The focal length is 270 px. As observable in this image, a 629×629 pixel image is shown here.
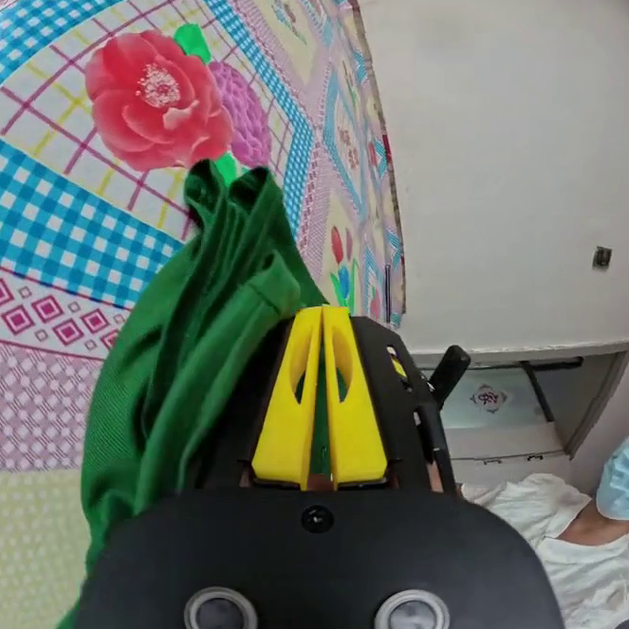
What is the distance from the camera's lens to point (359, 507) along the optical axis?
48mm

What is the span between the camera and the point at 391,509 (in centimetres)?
4.7

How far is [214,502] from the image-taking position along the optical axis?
0.049m

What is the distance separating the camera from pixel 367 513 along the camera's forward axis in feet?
0.152

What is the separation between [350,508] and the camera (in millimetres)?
48
